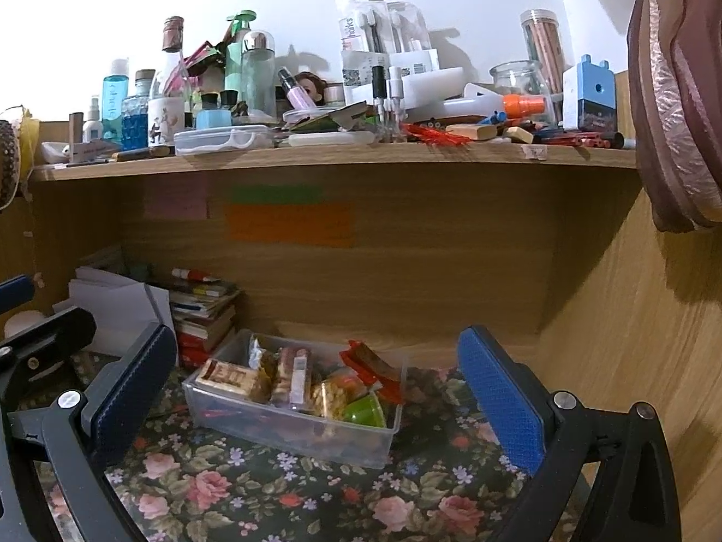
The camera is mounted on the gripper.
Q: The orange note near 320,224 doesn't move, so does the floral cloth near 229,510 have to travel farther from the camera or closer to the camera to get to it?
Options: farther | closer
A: farther
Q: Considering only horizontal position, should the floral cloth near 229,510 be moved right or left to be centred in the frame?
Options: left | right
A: right
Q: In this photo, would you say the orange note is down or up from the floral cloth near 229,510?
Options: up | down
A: up
